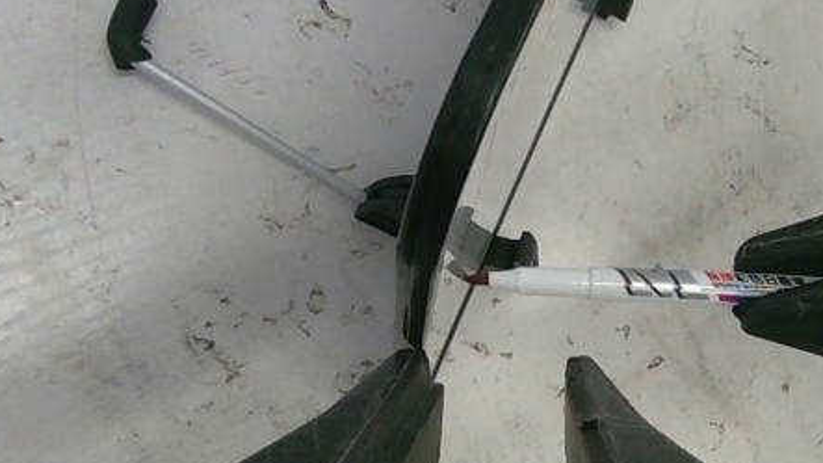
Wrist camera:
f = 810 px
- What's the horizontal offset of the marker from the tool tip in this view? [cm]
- Right: 6.3 centimetres.
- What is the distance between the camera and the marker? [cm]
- 23.1 centimetres.
